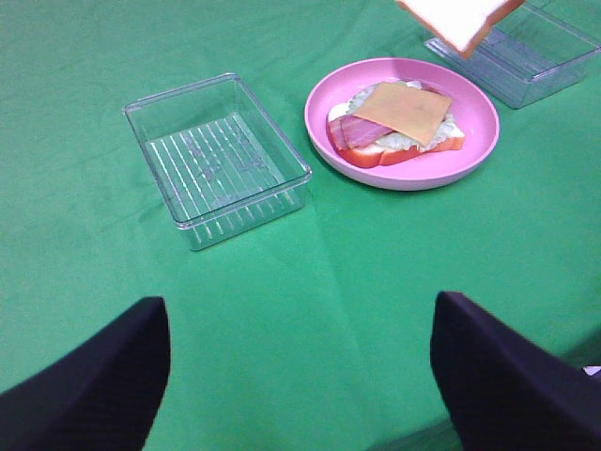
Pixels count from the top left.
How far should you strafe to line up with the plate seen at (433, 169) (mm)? Right: 149 millimeters.
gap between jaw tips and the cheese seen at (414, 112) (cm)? 43.1 centimeters.
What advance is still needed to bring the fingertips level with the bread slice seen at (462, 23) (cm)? 33.4 centimeters.
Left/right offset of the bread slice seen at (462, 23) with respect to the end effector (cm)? Right: 14.8 centimeters.
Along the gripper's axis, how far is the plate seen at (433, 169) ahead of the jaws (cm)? 37.1 centimeters.
